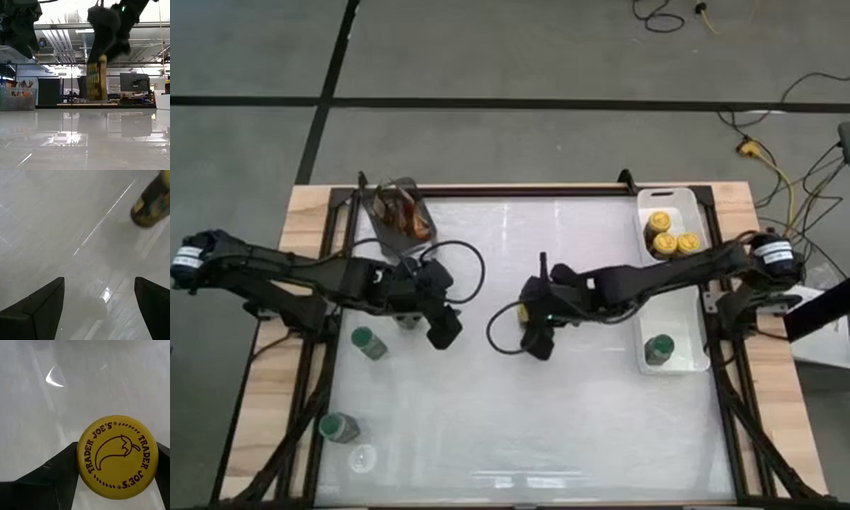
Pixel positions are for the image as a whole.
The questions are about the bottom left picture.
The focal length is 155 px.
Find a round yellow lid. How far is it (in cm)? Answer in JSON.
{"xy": [117, 457], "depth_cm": 8.7}
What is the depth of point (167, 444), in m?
0.221
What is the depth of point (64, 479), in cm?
6.8
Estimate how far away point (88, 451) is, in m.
0.087
